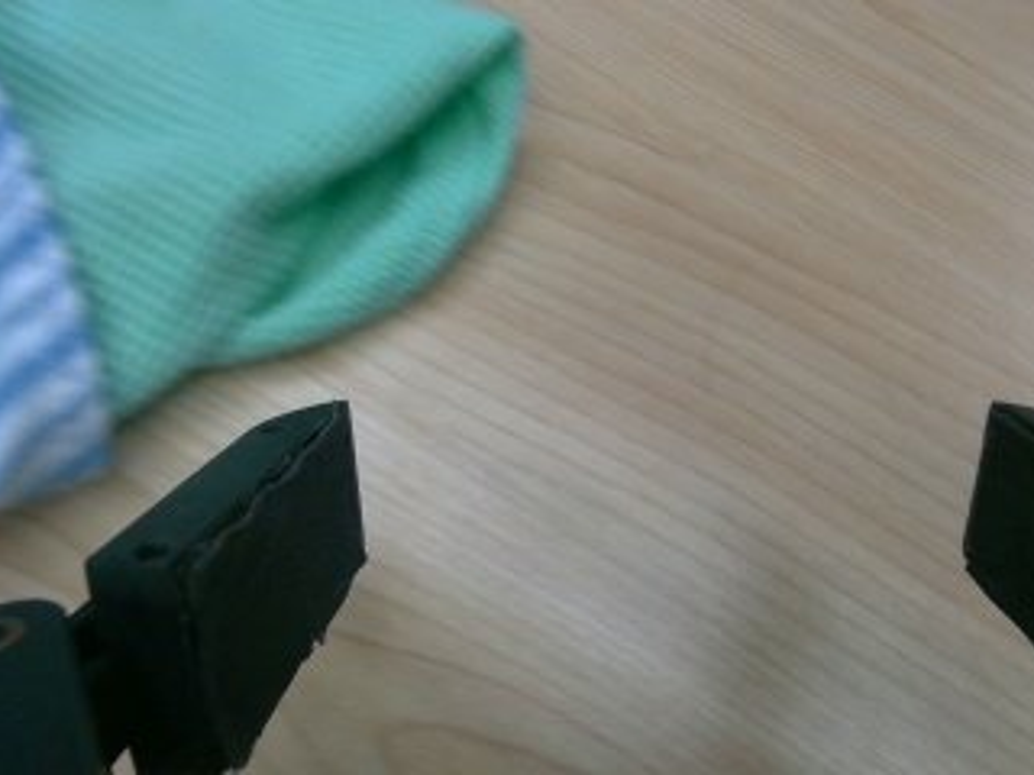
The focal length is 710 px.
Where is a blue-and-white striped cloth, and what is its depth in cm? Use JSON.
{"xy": [11, 408], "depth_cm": 11.3}
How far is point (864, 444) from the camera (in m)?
0.140
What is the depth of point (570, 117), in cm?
16.8
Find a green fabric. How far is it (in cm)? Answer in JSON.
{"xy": [273, 137], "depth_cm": 13.2}
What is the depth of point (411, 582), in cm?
11.8
